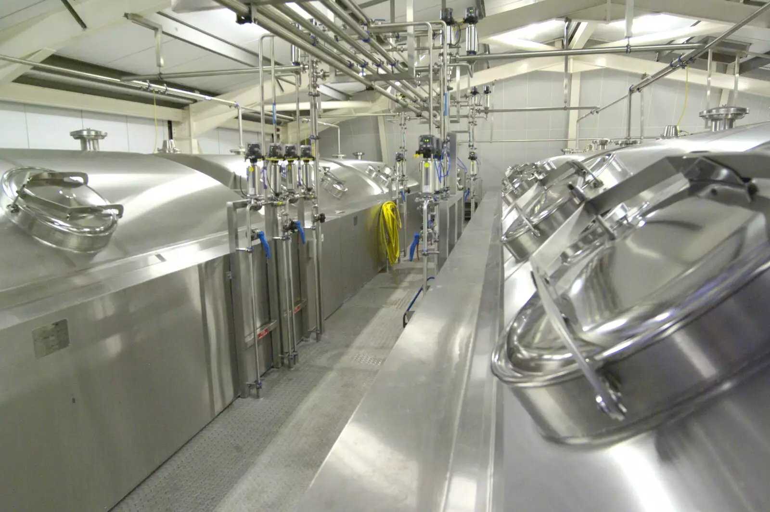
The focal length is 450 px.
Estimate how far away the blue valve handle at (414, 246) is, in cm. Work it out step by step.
Opposite edges: (419, 232), (409, 260)
Physical size ≈ 21.0 cm
Size in pixels = √((419 - 409)² + (260 - 232)²) = 30 px
Distance from the camera = focal length · physical size / size in pixels = 450 · 21.0 / 30 = 315.0 cm
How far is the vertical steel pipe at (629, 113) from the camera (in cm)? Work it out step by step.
Opposite edges: (630, 87), (628, 139)
Physical size ≈ 38.1 cm
Size in pixels = √((630 - 628)² + (139 - 87)²) = 52 px
Distance from the camera = focal length · physical size / size in pixels = 450 · 38.1 / 52 = 329.7 cm
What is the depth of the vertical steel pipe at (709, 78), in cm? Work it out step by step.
Opposite edges: (711, 48), (707, 108)
Physical size ≈ 32.2 cm
Size in pixels = √((711 - 707)² + (108 - 48)²) = 60 px
Distance from the camera = focal length · physical size / size in pixels = 450 · 32.2 / 60 = 241.5 cm
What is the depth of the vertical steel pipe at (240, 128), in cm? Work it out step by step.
Opposite edges: (239, 104), (242, 152)
Physical size ≈ 39.0 cm
Size in pixels = √((242 - 239)² + (152 - 104)²) = 48 px
Distance from the camera = focal length · physical size / size in pixels = 450 · 39.0 / 48 = 365.6 cm
